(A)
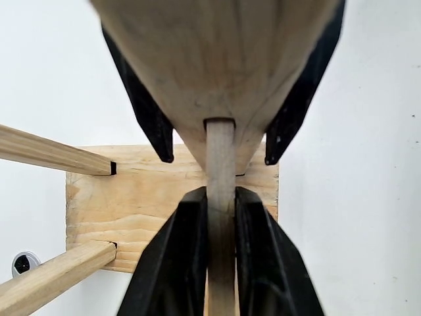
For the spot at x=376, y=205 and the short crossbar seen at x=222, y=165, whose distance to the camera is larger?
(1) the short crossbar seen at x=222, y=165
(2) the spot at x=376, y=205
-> 2
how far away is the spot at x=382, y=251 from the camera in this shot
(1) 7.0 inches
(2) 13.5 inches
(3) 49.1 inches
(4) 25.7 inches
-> 1
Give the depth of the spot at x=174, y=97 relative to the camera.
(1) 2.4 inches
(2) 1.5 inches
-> 1
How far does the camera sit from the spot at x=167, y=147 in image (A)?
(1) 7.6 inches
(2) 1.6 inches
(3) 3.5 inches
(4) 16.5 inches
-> 3
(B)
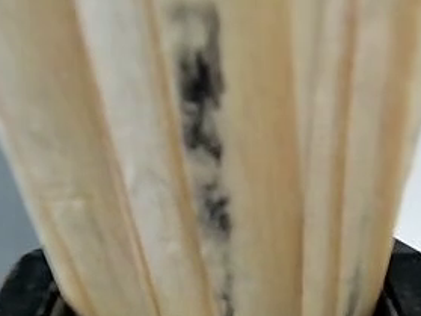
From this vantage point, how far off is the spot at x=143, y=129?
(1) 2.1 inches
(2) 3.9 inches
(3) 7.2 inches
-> 1
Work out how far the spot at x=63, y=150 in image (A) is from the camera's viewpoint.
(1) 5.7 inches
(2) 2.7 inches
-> 1
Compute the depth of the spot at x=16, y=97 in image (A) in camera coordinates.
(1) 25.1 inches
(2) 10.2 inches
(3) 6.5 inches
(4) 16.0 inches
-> 2
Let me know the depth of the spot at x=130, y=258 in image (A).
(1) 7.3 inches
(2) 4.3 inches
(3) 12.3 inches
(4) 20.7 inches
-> 1
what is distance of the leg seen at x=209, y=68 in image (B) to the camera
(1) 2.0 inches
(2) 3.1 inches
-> 1
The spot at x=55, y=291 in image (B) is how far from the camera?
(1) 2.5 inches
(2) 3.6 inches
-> 1
